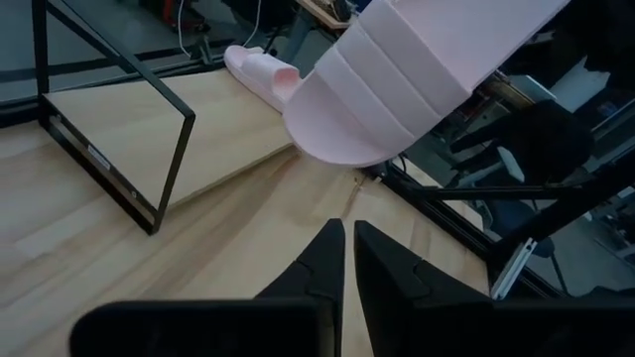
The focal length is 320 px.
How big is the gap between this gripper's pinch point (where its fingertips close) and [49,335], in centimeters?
30.0

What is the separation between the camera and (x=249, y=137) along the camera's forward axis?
1.667ft

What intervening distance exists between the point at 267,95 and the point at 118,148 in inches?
11.41

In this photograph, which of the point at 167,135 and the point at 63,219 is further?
the point at 167,135

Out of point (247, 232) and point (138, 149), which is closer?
point (138, 149)

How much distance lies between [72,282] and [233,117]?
312 millimetres

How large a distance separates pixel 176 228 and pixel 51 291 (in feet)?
0.426

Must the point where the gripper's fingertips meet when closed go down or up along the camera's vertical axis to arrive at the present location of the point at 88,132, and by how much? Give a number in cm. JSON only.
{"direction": "up", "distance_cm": 7.5}

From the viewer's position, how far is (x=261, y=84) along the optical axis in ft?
1.923

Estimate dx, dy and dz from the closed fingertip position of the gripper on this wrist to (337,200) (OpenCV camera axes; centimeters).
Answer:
(2.3, 1.6, 47.9)

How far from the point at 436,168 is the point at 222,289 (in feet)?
8.462

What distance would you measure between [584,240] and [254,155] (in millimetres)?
4880

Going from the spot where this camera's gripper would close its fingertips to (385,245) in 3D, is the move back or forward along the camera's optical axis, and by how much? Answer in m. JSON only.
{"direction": "back", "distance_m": 0.027}

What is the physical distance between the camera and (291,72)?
60.3cm

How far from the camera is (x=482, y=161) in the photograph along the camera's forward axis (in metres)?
2.052

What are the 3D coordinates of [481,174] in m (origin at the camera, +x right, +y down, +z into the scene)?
(1.008, -0.046, 1.986)

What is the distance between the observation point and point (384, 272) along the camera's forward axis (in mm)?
70

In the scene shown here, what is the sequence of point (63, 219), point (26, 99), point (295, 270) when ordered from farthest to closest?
point (26, 99) > point (63, 219) > point (295, 270)

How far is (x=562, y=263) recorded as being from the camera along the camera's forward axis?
3.101 m

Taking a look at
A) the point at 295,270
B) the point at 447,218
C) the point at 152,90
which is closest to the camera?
the point at 295,270

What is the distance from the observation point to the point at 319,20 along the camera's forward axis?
180.2 centimetres

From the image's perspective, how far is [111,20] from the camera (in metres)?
2.110

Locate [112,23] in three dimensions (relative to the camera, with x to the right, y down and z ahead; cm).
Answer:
(-136.3, -104.2, 209.1)

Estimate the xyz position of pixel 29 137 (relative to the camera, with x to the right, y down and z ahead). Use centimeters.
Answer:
(-33.8, -5.1, 36.9)

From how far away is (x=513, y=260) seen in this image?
65.6 centimetres

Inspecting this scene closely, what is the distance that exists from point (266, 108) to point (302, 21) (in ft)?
6.487

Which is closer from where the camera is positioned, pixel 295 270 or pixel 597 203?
pixel 295 270
